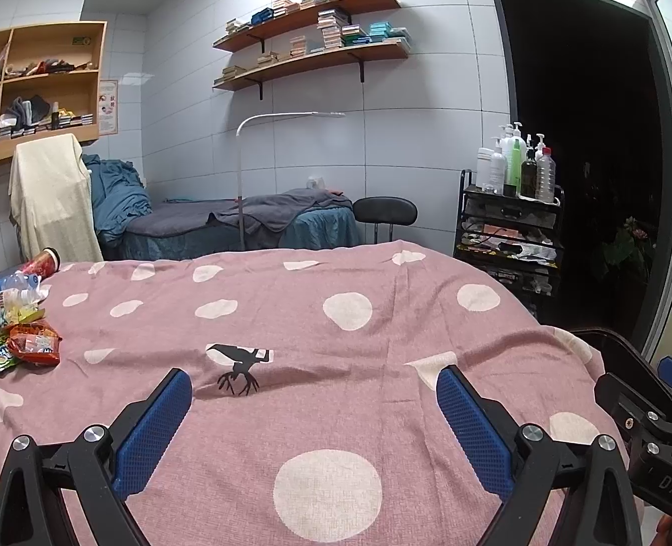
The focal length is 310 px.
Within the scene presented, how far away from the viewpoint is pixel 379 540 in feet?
0.38

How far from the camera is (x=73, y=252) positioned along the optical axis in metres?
1.11

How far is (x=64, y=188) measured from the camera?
3.402ft

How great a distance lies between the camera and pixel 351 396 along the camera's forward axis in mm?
243

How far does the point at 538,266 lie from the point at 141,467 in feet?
2.95

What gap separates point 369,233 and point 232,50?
5.200 ft

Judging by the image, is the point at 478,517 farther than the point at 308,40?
No

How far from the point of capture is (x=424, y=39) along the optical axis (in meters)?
1.14

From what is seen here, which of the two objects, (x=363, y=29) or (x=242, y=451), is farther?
(x=363, y=29)

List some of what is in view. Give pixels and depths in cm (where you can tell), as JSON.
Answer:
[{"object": "crushed clear bottle", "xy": [12, 290]}, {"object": "pink spotted bedcover", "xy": [314, 307], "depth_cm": 42.2}]

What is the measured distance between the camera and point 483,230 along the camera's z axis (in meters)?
0.84

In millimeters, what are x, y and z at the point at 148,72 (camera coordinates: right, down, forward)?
(-1791, -2008, 2113)

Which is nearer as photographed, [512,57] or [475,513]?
[475,513]

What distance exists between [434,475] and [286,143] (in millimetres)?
1814

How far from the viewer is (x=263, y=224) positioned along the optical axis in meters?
1.05

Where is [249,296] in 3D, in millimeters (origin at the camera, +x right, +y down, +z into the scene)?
(-137, 36, 471)

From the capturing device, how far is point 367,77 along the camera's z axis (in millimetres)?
1344

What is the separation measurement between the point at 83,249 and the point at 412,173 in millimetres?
1706
